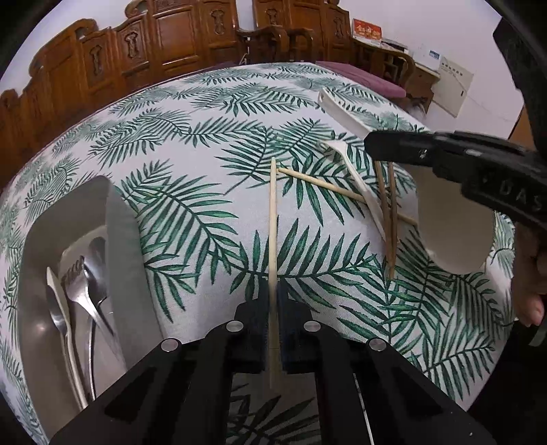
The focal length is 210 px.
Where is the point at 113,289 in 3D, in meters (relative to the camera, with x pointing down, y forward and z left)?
(0.028, 0.081, 0.081)

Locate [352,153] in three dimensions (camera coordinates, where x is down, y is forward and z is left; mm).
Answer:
(-94, 225, -94)

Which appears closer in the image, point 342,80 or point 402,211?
point 402,211

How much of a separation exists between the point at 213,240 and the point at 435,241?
0.512 feet

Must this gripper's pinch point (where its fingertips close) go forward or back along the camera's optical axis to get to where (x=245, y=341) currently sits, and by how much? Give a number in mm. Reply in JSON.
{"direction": "back", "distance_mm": 56}

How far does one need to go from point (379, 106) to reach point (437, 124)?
1476mm

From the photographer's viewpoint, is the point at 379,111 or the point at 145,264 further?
the point at 379,111

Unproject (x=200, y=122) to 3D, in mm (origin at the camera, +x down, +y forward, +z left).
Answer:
(-161, 262, 106)

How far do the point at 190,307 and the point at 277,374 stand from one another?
0.072 meters

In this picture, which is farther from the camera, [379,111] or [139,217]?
[379,111]

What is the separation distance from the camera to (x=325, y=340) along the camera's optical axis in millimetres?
70

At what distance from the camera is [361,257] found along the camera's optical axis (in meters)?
0.153

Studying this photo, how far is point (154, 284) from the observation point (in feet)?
0.444

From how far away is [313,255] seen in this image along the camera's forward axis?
0.502ft

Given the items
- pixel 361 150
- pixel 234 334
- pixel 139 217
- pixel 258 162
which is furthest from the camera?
pixel 361 150

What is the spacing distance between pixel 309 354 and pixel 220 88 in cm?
46.0

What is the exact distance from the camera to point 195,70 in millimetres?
829

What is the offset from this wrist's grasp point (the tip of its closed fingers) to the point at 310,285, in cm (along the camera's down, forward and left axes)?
(0.1, 1.0, -2.6)

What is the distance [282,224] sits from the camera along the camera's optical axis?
0.167m

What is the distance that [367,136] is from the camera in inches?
4.32

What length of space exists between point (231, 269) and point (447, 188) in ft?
0.484

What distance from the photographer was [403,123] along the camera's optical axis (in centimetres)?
30.2

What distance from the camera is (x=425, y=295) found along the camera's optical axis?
0.439ft

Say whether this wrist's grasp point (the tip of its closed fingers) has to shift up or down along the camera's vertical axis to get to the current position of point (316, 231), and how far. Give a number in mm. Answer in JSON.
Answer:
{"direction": "up", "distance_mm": 36}

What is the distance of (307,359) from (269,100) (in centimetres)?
36.2

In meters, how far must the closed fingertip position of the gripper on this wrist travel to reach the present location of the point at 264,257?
0.028

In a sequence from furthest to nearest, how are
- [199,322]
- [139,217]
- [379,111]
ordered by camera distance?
[379,111], [139,217], [199,322]
